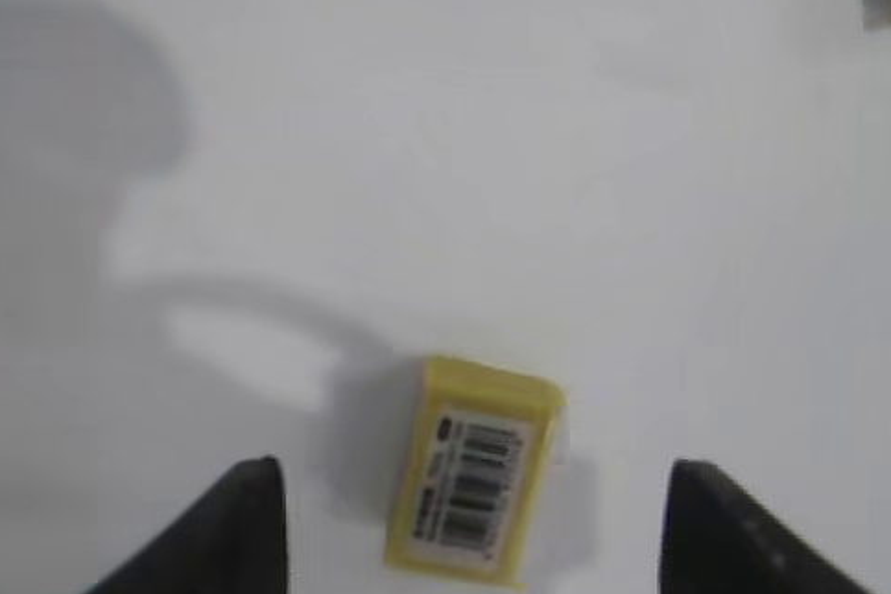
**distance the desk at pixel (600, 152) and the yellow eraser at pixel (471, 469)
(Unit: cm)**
5.3

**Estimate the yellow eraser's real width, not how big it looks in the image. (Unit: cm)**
2.2

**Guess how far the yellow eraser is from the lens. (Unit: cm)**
14.0

